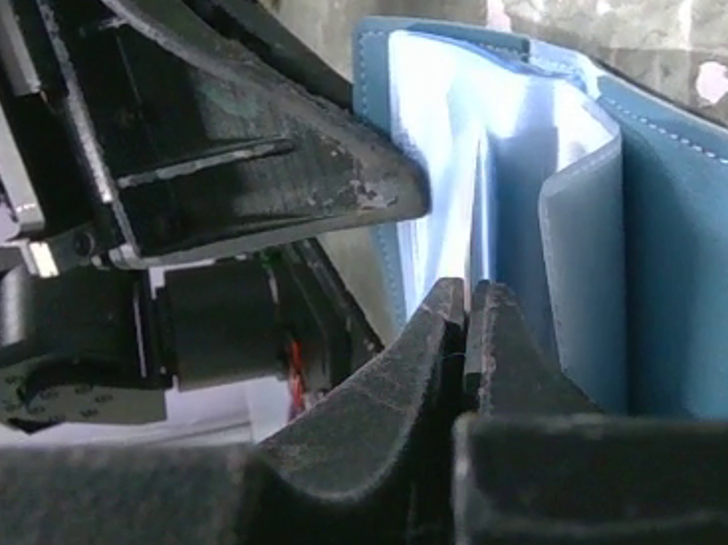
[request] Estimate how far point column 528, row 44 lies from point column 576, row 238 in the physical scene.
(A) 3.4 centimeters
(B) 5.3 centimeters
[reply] B
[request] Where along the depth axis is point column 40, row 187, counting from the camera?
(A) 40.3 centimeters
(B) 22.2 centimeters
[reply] B
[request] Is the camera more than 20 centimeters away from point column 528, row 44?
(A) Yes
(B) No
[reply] B
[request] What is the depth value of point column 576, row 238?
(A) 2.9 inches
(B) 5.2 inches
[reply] B
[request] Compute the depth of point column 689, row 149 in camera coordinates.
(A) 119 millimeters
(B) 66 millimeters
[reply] A
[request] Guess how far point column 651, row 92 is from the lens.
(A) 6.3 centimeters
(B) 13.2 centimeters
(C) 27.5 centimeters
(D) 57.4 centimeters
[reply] B
